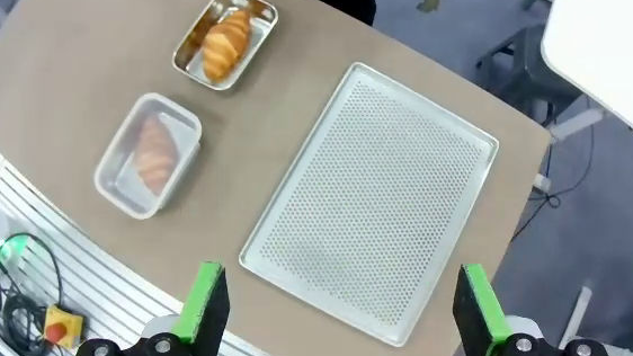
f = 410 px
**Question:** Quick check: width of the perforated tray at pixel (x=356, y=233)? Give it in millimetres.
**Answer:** About 307 millimetres across.

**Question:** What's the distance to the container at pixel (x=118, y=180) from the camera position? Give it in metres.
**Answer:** I'd estimate 0.639 metres.

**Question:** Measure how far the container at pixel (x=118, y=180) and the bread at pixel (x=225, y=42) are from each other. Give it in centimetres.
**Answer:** Around 30.7 centimetres.

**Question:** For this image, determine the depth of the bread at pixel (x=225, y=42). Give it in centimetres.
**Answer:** Around 67.0 centimetres.

